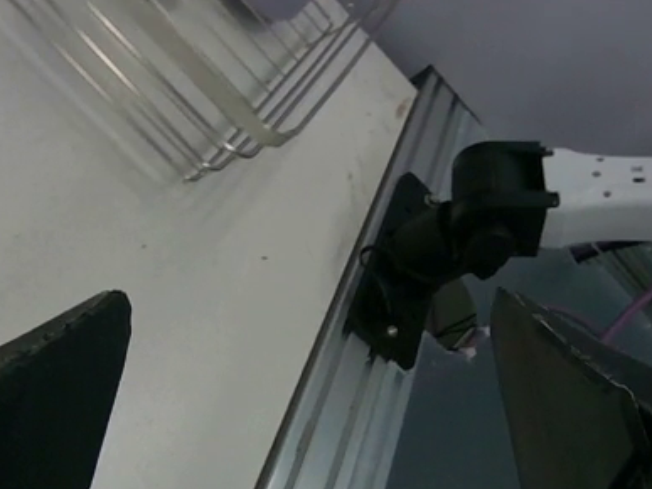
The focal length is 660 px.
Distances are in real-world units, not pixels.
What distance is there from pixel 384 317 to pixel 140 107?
9.71 inches

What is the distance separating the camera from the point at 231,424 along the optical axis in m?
0.412

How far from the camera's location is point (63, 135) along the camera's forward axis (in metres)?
0.408

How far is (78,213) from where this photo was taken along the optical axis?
1.297 feet

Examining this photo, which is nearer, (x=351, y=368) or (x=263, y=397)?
(x=263, y=397)

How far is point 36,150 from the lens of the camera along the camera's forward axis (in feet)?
1.285

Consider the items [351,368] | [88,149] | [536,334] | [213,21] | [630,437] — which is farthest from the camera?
[213,21]

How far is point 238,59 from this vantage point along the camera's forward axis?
0.550m

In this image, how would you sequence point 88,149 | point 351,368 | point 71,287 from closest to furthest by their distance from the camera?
1. point 71,287
2. point 88,149
3. point 351,368

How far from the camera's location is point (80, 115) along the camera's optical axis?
423 mm

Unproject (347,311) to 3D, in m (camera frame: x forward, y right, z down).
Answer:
(0.522, 0.017, 0.052)

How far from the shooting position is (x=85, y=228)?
1.292 feet

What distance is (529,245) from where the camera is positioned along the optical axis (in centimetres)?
47.6

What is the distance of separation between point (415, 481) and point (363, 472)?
0.183 feet

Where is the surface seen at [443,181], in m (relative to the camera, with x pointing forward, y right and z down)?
(0.694, 0.125, -0.067)

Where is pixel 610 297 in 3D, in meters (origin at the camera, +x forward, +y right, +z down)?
(0.883, 0.387, 0.072)

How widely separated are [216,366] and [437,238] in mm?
195

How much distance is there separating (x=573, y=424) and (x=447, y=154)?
2.083ft

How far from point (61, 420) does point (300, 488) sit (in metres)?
0.336

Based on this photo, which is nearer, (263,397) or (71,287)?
(71,287)

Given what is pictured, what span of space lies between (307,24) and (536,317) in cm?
56.5

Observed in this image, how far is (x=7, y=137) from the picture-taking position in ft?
1.254
